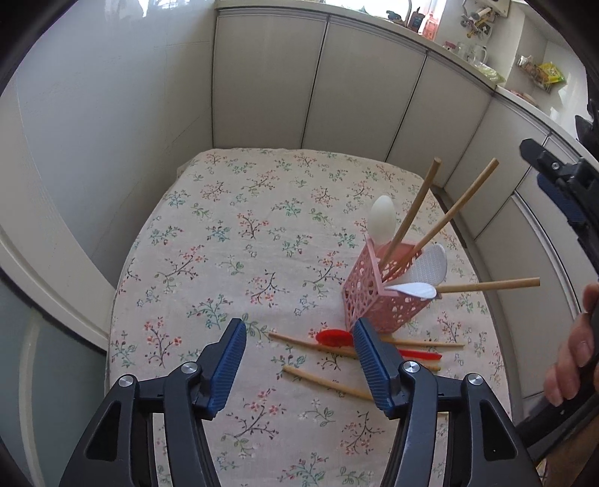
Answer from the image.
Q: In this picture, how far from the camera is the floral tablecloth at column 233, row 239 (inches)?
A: I'd say 13 in.
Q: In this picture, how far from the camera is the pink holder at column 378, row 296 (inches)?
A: I'd say 8 in.
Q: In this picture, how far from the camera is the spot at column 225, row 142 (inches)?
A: I'd say 35 in.
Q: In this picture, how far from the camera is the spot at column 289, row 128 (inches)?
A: I'd say 34 in.
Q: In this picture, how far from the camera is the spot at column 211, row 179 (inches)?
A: I'd say 16 in.
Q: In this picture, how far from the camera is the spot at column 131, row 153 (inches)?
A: I'd say 14 in.
